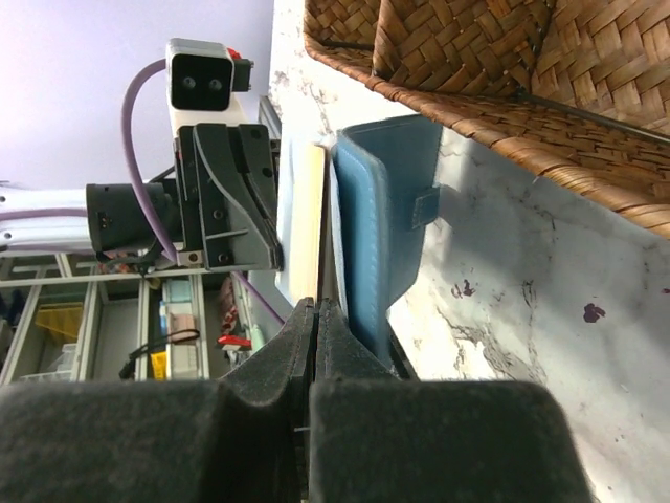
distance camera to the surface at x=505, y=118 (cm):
12.3
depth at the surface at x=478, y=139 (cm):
10.5
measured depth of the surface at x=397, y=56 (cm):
15.6
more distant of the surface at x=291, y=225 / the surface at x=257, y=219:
surface at x=257, y=219
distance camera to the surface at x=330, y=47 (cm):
24.0
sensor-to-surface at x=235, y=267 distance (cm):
26.4
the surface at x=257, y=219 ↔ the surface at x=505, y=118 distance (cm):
15.1
